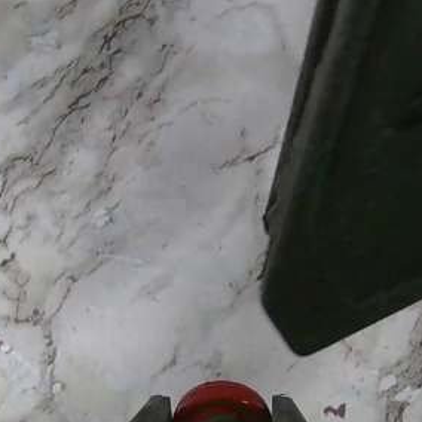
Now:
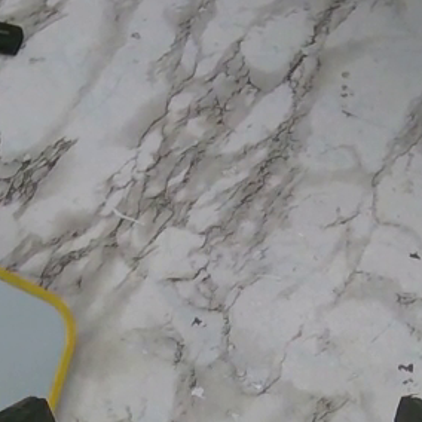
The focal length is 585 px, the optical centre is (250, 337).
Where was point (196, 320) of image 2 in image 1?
out of view
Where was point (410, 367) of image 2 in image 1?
[342, 410]
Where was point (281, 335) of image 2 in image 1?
[143, 363]
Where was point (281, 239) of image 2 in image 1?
[143, 188]
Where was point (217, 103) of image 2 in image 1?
out of view
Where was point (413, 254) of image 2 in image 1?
hidden
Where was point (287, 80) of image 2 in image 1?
out of view
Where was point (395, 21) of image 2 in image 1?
out of view
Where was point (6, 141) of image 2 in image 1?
out of view
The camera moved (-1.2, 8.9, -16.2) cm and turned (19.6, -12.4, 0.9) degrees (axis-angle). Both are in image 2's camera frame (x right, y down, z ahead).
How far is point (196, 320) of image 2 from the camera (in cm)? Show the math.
In image 1: out of view, so can't triangulate
Depth by eye ≈ 38.1 cm
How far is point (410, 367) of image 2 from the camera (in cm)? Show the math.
In image 1: (342, 410)
Lens distortion: small
With the camera's turn undone = (342, 410) rotated by (-19.6, 12.4, -0.9) degrees = (502, 642)
Shift in y = 642 − 367 = 275 px
Pixels from centre = 642 − 337 = 305 px
Depth = (focal length × move down − pixels from centre × move ahead) ÷ shift = (585 × 8.9 − 305 × (-16.2)) ÷ 275 = (5206.5 − (-4941)) ÷ 275 = 10147.5 ÷ 275 = 36.9 cm
